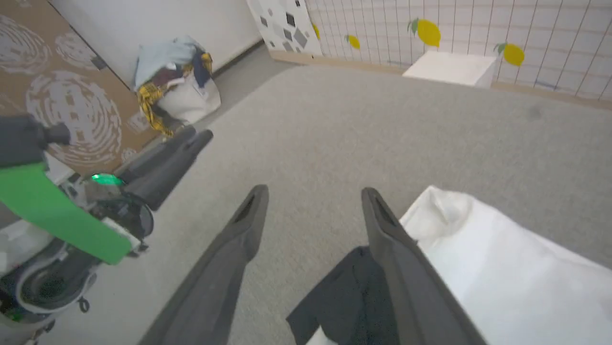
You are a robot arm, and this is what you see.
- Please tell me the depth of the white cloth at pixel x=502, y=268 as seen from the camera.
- 0.163 m
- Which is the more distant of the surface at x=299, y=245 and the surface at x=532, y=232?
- the surface at x=299, y=245
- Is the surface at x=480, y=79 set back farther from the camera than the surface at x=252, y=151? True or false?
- true
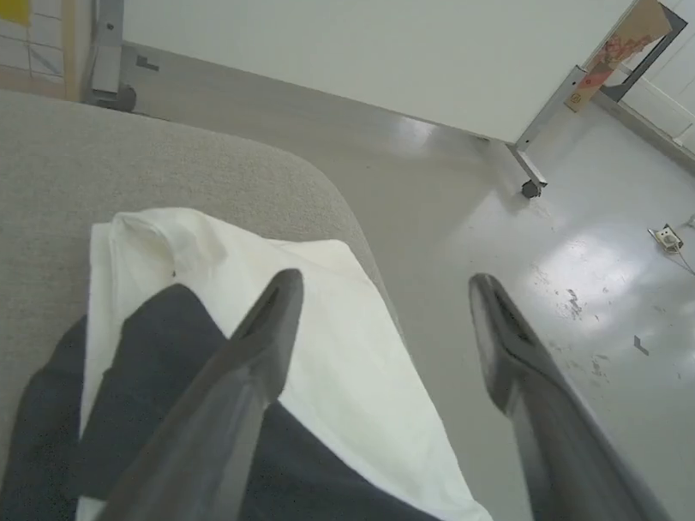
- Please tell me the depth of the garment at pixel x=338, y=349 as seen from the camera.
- 0.230 m
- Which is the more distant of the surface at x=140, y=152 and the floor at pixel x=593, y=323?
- the floor at pixel x=593, y=323
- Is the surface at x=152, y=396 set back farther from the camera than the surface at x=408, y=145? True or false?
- false
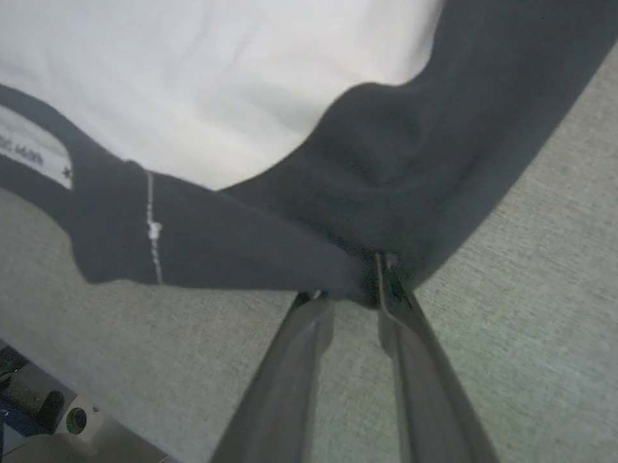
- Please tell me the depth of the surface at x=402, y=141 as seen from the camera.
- 0.097 m
